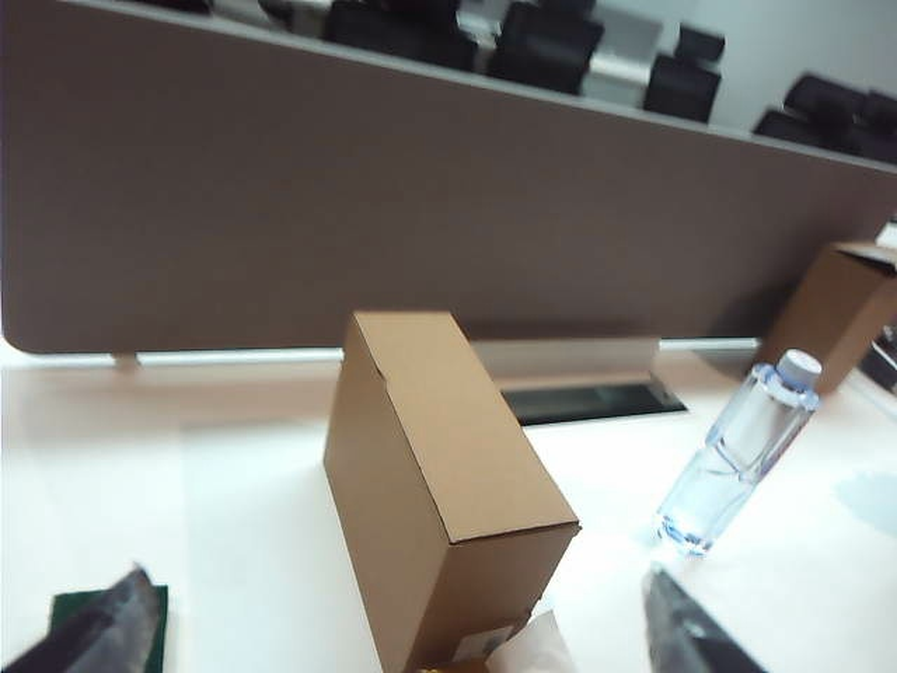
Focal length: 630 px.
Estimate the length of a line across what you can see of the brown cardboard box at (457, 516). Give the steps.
Real size ~ 25.9 cm
Endpoints: (400, 313), (491, 637)
Size in the image = sqrt((491 - 400)**2 + (637 - 313)**2) = 337 px
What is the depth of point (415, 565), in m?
0.40
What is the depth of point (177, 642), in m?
0.44
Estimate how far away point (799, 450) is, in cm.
88.3
